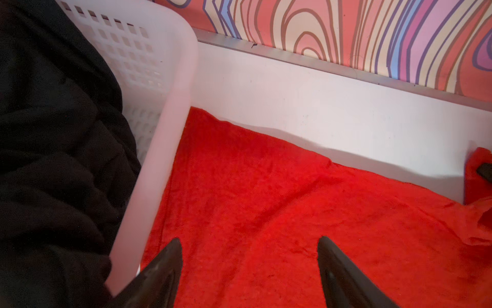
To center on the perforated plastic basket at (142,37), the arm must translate left.
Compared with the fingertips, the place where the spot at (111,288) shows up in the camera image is lower.
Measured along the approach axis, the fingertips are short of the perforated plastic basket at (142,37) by 11.5 cm.
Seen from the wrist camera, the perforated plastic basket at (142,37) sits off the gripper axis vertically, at 10.3 cm up.
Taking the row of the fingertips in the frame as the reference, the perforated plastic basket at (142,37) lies above it.
